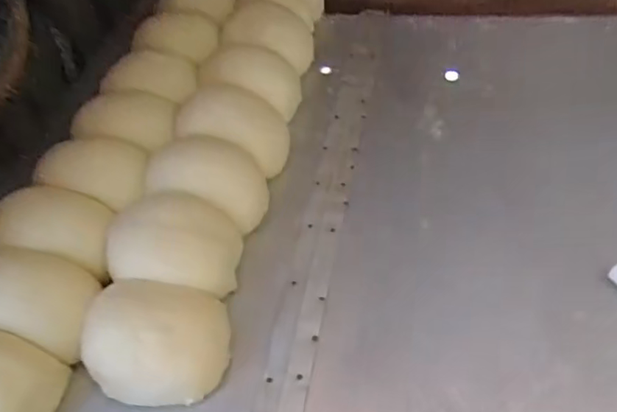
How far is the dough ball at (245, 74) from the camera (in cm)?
76.8
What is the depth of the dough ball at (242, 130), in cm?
70.4
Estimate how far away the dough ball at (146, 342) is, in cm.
53.9
